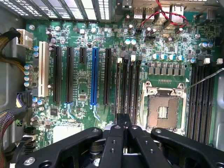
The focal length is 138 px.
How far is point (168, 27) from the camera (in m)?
0.22
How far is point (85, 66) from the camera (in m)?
0.23
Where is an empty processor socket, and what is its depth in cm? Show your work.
Location: (164, 106)
Edges: (148, 111), (176, 112)
Size in the image = sqrt((176 - 148)**2 + (112 - 111)**2) = 28 px
True size ~ 4.8 cm
Distance from the camera = focal length * true size / size in the image = 138 * 4.8 / 28 = 23.7 cm
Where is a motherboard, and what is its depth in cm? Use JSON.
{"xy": [84, 91], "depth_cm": 23.0}
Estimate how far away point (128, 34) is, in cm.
22.4
